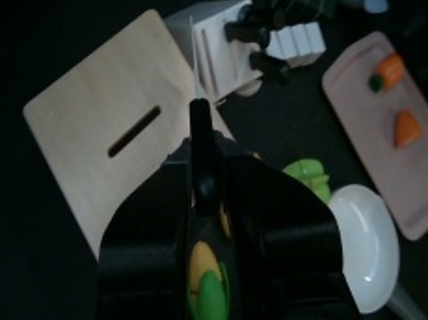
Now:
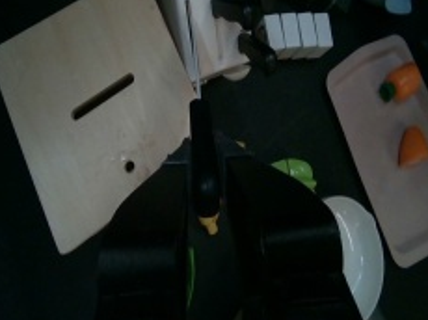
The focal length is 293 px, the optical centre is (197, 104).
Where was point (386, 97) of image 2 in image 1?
[375, 88]
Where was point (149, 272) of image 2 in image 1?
on the gripper
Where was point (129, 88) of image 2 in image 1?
[157, 119]
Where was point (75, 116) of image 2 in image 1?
[111, 154]
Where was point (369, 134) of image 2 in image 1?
[366, 124]
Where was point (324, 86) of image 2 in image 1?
[321, 88]
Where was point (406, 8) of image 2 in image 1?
[383, 6]
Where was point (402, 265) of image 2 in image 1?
[412, 238]
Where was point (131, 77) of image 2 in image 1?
[157, 109]
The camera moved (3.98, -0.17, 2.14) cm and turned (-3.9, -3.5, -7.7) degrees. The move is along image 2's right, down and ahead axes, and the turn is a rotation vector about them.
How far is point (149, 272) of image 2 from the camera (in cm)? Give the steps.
In image 1: it moves with the camera, so can't triangulate
Depth by eye ≈ 7.0 cm
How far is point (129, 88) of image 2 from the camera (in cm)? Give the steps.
In image 1: (157, 119)
Lens distortion: small
With the camera's turn undone = (157, 119) rotated by (3.9, 3.5, 7.7) degrees = (175, 95)
Shift in x = 175 - 129 = 46 px
Pixels from centre = 175 - 197 = -22 px
Depth = (focal length × move right - pixels from centre × move ahead) / shift = (293 × 3.98 - (-22) × 2.14) / 46 = (1166.14 - (-47.08)) / 46 = 1213.22 / 46 = 26.4 cm
